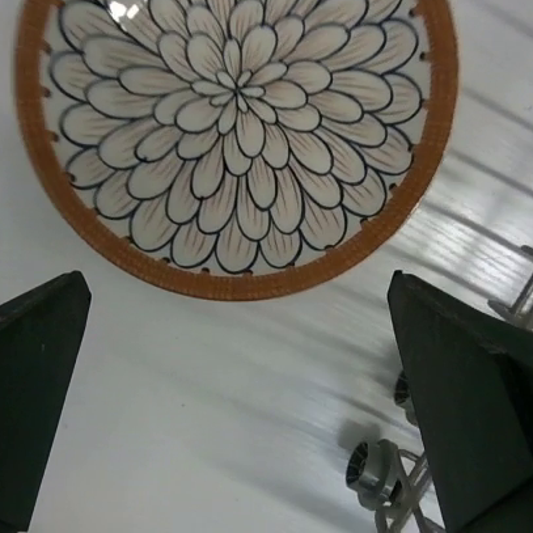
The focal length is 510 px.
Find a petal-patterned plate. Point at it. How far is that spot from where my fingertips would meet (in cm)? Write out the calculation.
Where the fingertips would meet: at (235, 283), depth ~ 14.9 cm
Petal-patterned plate: at (237, 71), depth ~ 26.1 cm
Ahead = object depth - fingertip depth = 26.1 - 14.9 = 11.2 cm
Right of the fingertips ~ -0.4 cm
Down from the fingertips ~ -9.4 cm
Distance = sqrt(ahead**2 + right**2 + down**2) = sqrt(11.2**2 + (-0.4)**2 + (-9.4)**2) = 14.6 cm
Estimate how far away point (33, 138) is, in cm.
24.2
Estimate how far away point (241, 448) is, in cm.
29.3
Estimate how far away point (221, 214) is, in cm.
27.0
